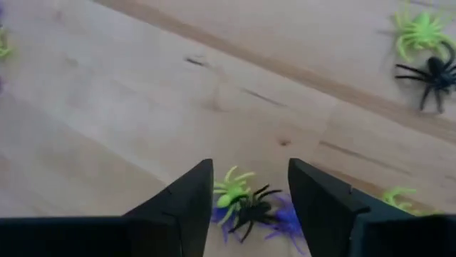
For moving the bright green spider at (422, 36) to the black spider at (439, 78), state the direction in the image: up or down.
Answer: down
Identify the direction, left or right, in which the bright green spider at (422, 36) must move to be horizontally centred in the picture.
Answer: left
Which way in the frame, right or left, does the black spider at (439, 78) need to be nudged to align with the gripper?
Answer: left
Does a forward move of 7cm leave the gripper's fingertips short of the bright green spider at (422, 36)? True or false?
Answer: false
